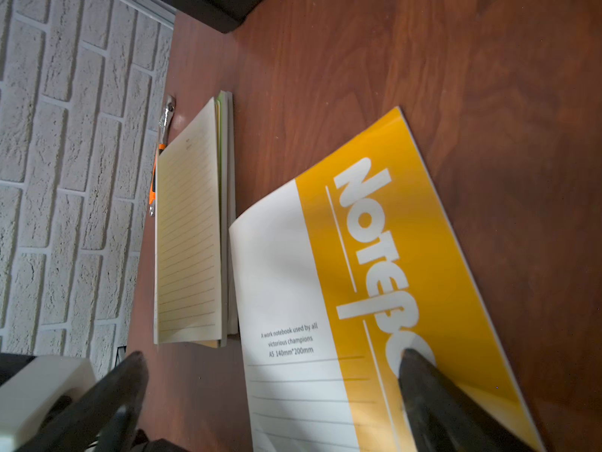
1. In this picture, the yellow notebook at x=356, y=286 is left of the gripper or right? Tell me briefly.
I'm going with right.
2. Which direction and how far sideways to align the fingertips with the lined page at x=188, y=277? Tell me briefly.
For the lined page at x=188, y=277: 0.081 metres to the left.
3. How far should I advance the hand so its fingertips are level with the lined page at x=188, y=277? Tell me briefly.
Close to 0.122 metres.
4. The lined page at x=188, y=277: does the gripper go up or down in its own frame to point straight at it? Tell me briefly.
Move down.
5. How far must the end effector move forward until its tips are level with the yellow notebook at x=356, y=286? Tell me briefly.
0.030 metres or so.
